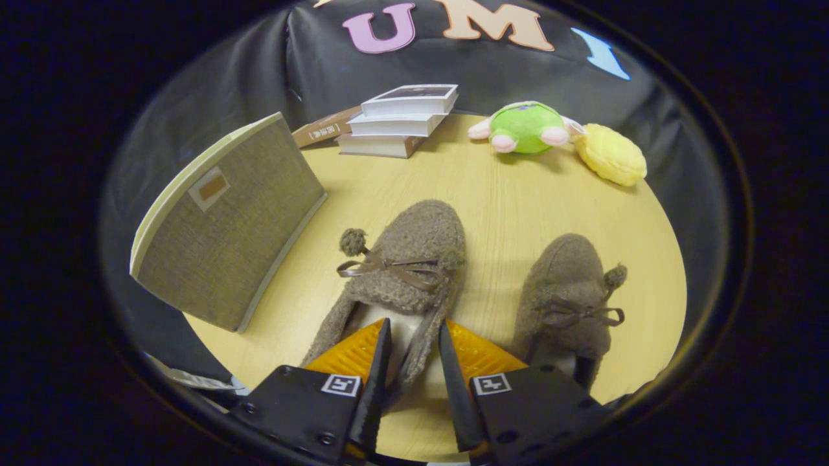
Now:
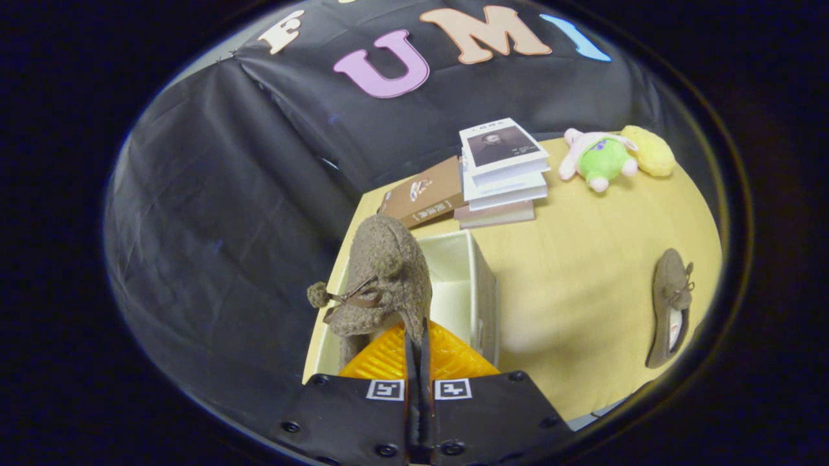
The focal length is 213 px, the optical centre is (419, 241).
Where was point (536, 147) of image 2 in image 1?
[444, 94]
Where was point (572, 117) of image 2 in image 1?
hidden
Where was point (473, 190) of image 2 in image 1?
[361, 118]
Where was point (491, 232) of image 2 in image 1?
[358, 160]
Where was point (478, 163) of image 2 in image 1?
[380, 97]
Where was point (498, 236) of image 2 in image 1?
[361, 164]
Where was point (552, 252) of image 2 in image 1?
[399, 187]
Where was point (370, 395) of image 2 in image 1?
on the gripper
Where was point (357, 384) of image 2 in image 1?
on the gripper
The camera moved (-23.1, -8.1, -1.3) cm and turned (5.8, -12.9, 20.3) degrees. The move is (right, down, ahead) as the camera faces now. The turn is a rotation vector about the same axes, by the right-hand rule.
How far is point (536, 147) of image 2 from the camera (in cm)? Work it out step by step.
In image 1: (444, 94)
Lens distortion: too large to triangulate
Depth by eye ≈ 36.0 cm
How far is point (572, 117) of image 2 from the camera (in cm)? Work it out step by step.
In image 1: hidden, so can't triangulate
Depth by eye ≈ 48.0 cm
